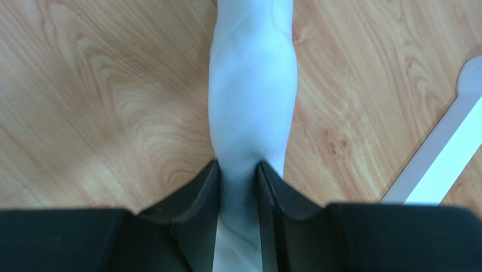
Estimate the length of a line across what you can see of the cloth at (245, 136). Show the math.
Physical span ≈ 4.4 cm
Edges: (211, 136), (288, 136)
Apparent span = 288 - 211 = 77 px
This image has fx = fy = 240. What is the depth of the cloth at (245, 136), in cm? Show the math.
Distance from the camera = focal length · physical span / apparent span = 240 · 4.4 / 77 = 13.7 cm
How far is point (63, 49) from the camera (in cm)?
13.7
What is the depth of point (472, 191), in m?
0.23
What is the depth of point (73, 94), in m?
0.14
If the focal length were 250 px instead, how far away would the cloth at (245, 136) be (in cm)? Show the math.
Distance from the camera = focal length · physical span / apparent span = 250 · 4.4 / 77 = 14.3 cm
